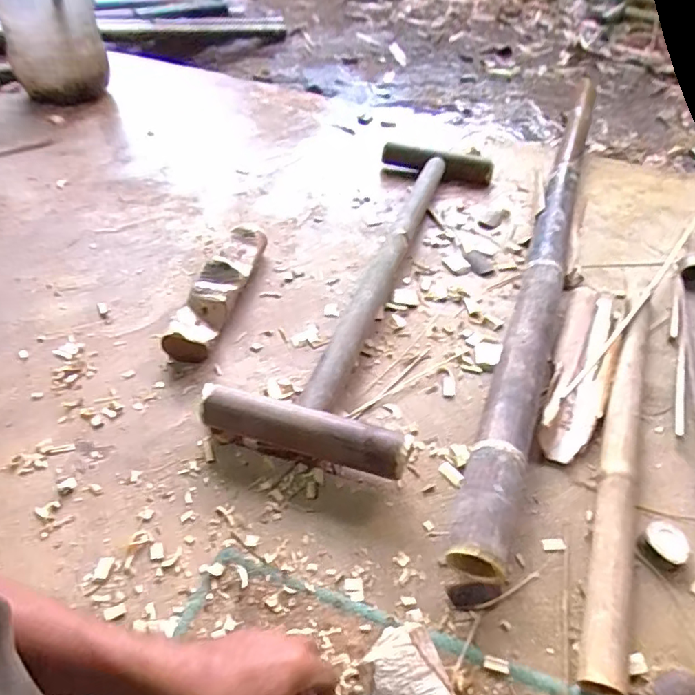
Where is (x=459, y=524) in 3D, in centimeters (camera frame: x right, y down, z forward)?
(11.5, 18.1, 54.5)

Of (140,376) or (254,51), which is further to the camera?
(254,51)

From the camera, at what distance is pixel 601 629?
50.0 centimetres

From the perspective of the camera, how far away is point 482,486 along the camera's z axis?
56.6 centimetres

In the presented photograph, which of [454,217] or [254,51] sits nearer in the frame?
[454,217]

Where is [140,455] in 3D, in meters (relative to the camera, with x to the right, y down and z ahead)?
(-0.256, 0.134, 0.656)

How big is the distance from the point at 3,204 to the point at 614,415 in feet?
3.717

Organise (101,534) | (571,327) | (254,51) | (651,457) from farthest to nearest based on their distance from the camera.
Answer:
1. (254,51)
2. (571,327)
3. (651,457)
4. (101,534)

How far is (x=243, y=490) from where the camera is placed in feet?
2.069

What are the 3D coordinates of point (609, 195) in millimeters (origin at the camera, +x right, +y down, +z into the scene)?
(573, -333, 1159)

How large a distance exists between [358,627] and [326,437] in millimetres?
197

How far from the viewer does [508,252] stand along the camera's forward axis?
989 millimetres

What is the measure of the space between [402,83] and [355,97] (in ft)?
0.721

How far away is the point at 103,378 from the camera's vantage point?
2.449 feet

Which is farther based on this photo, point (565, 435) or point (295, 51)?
point (295, 51)

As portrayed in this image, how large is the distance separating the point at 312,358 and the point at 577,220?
63.1 centimetres

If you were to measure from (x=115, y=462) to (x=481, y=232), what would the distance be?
0.773m

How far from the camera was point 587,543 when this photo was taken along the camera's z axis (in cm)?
59.7

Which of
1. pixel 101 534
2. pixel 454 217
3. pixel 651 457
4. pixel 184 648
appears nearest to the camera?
pixel 184 648

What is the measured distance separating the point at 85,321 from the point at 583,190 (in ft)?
3.366

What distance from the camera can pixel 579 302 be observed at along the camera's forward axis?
34.53 inches

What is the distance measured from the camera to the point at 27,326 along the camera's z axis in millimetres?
810

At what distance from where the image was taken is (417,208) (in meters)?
1.028
